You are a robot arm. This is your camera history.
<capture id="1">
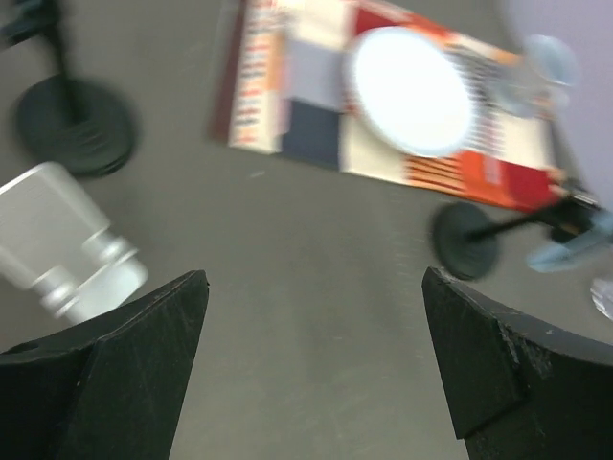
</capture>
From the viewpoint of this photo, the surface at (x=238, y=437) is 14.2 inches away.
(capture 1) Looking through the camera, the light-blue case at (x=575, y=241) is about 13.8 inches away.
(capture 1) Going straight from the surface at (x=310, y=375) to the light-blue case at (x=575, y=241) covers 11.6 inches.
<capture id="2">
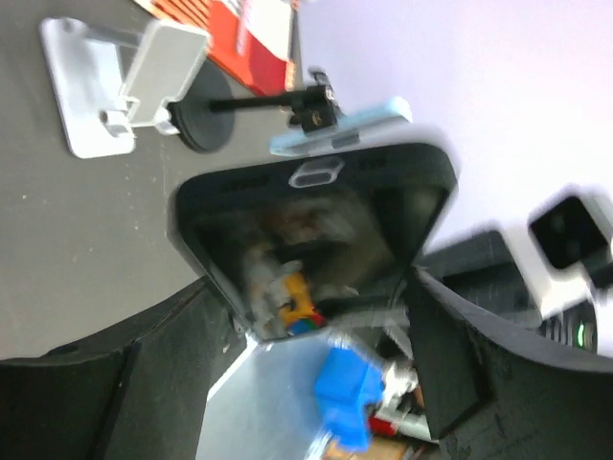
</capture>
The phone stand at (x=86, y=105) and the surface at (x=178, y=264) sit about 7.9 inches from each other.
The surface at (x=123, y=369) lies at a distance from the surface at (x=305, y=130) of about 13.2 inches.
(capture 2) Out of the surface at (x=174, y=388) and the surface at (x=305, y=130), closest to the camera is the surface at (x=174, y=388).
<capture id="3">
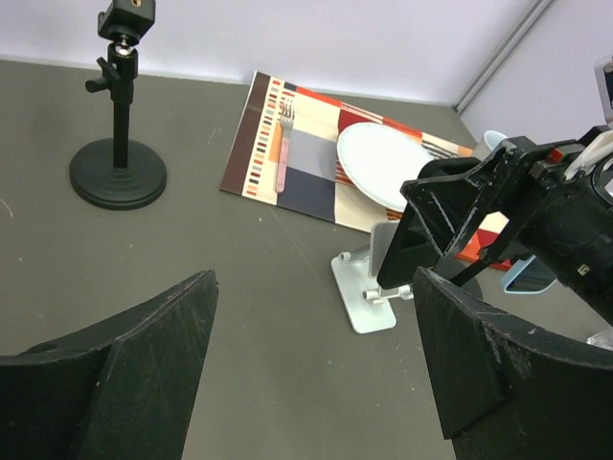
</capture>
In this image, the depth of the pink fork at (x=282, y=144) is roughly 24.5 inches.
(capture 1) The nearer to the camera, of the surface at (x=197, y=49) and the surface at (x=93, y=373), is the surface at (x=93, y=373).
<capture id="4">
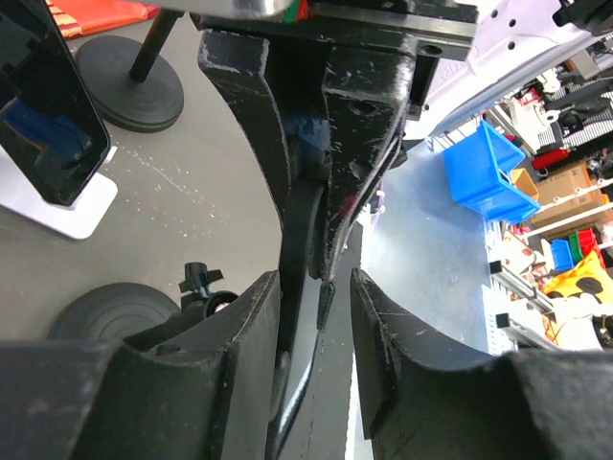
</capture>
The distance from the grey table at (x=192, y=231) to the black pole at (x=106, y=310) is 4.7 inches.
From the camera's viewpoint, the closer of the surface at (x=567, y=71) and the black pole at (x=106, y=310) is the black pole at (x=106, y=310).
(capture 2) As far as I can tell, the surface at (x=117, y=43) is 13.8 inches from the camera.
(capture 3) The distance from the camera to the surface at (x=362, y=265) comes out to 20.9 inches.
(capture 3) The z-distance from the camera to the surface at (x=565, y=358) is 2.4 inches.
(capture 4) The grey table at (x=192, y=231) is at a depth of 15.7 inches.
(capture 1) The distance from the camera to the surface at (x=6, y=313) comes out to 12.7 inches.
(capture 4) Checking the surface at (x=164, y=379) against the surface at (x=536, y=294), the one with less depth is the surface at (x=164, y=379).
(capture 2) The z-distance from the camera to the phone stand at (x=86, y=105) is 12.8 inches.
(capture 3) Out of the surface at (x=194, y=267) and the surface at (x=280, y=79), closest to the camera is the surface at (x=194, y=267).
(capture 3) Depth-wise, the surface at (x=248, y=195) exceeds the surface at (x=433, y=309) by 16.3 inches.
